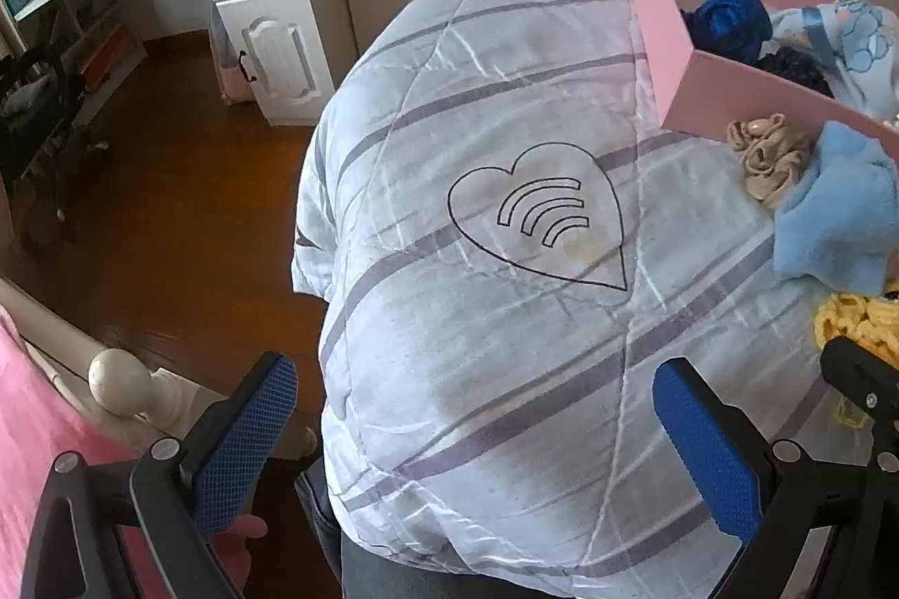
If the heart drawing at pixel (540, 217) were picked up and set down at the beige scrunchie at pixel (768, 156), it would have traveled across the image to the right.
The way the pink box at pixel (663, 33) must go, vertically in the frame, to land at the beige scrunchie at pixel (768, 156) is down.
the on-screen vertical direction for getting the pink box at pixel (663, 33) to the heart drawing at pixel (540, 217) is down
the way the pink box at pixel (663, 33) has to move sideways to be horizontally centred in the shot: left.
